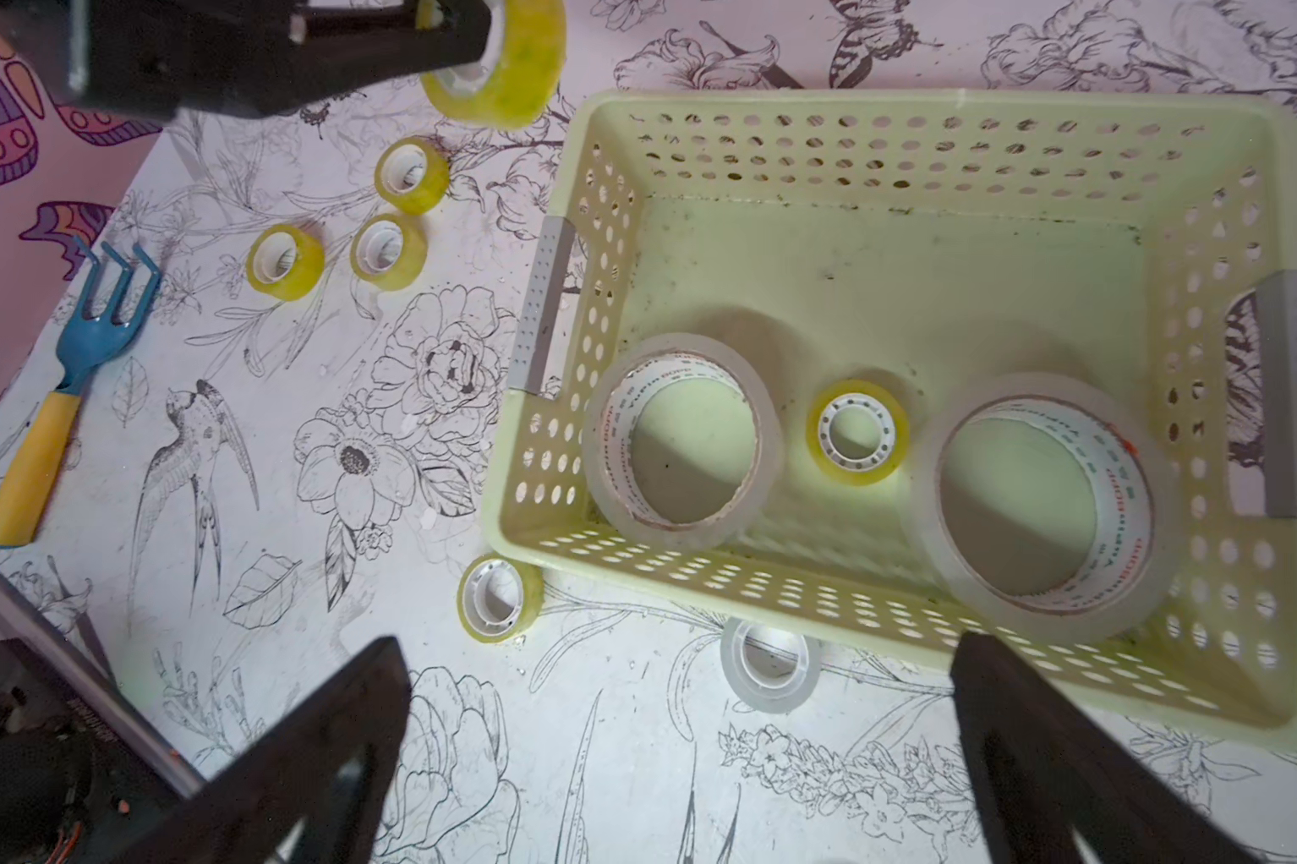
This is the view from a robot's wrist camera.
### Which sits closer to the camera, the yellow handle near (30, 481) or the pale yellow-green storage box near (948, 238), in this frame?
The pale yellow-green storage box.

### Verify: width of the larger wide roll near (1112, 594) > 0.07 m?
Yes.

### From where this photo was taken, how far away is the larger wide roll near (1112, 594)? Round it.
0.22 m.

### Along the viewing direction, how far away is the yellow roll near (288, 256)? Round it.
0.42 m.

